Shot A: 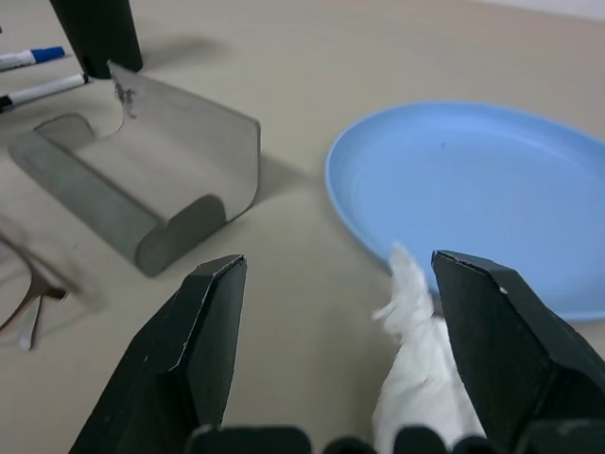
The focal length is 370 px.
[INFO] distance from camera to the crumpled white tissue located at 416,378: 12.5 centimetres
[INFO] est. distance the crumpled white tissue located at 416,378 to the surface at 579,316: 8.3 centimetres
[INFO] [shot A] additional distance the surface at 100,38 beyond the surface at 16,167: 7.5 centimetres
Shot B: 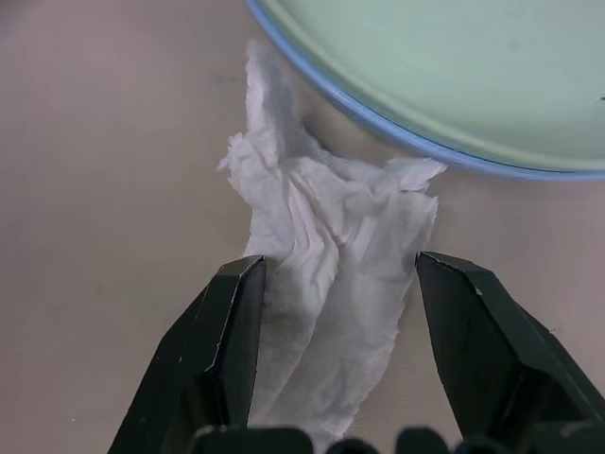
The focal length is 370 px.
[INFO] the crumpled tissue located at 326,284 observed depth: 9.5 centimetres
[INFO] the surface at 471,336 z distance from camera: 7.3 centimetres
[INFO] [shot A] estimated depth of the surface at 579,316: 15.2 centimetres
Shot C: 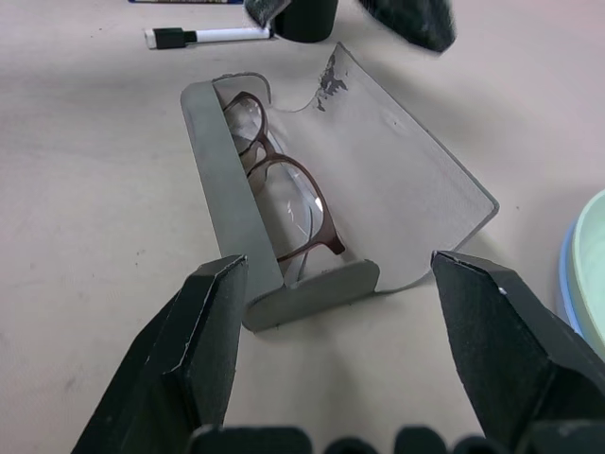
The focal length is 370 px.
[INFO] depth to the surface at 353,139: 21.3 centimetres
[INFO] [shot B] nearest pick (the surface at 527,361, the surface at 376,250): the surface at 527,361
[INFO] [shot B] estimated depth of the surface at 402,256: 10.1 centimetres
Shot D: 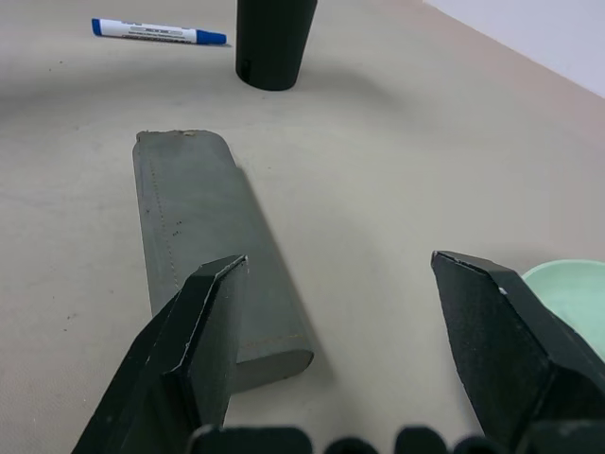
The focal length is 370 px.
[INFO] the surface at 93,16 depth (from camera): 36.7 centimetres
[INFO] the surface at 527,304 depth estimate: 6.9 centimetres
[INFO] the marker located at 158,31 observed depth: 35.3 centimetres
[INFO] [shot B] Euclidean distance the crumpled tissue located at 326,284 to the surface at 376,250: 1.7 centimetres
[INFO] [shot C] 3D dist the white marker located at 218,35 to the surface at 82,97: 12.3 centimetres
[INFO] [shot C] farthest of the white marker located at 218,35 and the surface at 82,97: the white marker located at 218,35
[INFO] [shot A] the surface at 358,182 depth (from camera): 22.5 centimetres
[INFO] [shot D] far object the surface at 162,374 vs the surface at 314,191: the surface at 314,191
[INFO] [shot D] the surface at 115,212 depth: 20.6 centimetres
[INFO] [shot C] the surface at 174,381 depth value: 6.1 centimetres
